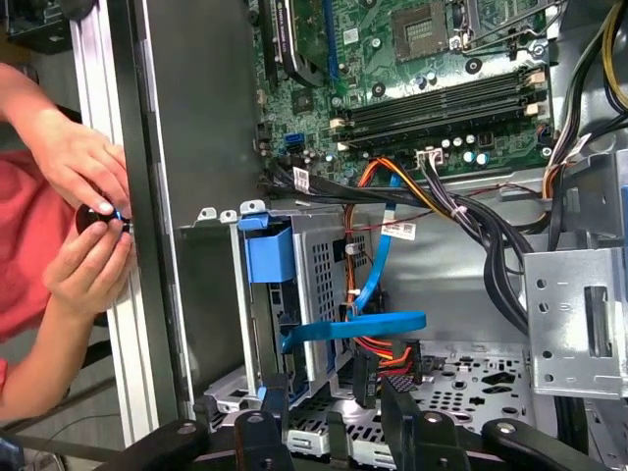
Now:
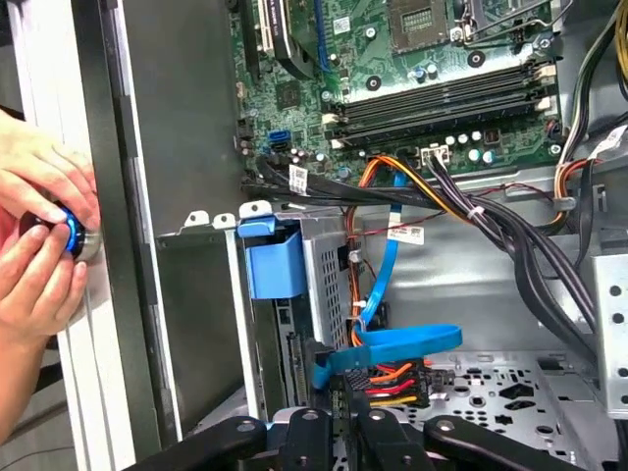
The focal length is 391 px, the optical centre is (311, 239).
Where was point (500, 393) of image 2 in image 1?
[483, 379]
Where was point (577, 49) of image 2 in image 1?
[573, 54]
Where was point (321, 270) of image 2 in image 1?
[311, 260]
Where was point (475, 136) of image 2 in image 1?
[469, 140]
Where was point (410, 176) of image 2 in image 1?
[402, 177]
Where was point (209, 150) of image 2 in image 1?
[228, 153]
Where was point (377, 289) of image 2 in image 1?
[371, 280]
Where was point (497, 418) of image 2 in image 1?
[471, 399]
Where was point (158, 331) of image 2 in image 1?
[175, 305]
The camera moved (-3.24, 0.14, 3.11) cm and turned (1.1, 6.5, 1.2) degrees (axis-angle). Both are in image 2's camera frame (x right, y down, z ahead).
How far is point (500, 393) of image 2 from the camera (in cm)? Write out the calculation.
Match in image 1: (483, 379)
Lens distortion: small
Without the rotation = (483, 379) rotated by (-1.1, -6.5, -1.2) degrees = (436, 378)
Parallax in x = 436 - 500 = -64 px
Pixels from centre = 436 - 311 = 125 px
Depth = (focal length * move right - pixels from centre * move ahead) / parallax = (391 * (-3.24) - 125 * 3.11) / (-64) = (-1266.84 - 388.75) / (-64) = -1655.59 / (-64) = 25.9 cm
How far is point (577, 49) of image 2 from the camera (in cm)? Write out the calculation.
Match in image 1: (573, 54)
Lens distortion: small
Without the rotation = (573, 54) rotated by (-1.1, -6.5, -1.2) degrees = (508, 70)
Parallax in x = 508 - 577 = -69 px
Pixels from centre = 508 - 311 = 197 px
Depth = (focal length * move right - pixels from centre * move ahead) / parallax = (391 * (-3.24) - 197 * 3.11) / (-69) = (-1266.84 - 612.67) / (-69) = -1879.51 / (-69) = 27.2 cm
